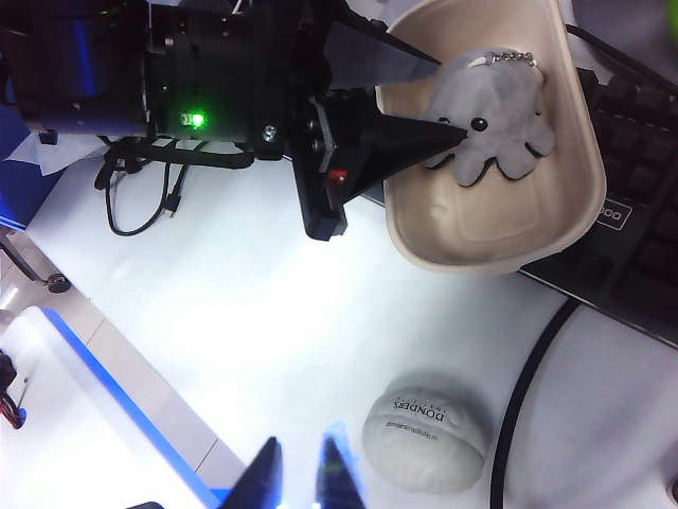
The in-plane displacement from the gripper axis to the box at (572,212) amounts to 5.1 in to the right and 1.5 in down.
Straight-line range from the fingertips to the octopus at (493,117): 9.0 in.
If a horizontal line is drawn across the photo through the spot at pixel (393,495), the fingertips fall above it.
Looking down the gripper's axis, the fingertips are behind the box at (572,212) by 6.9 in.
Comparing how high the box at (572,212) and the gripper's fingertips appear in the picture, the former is higher.
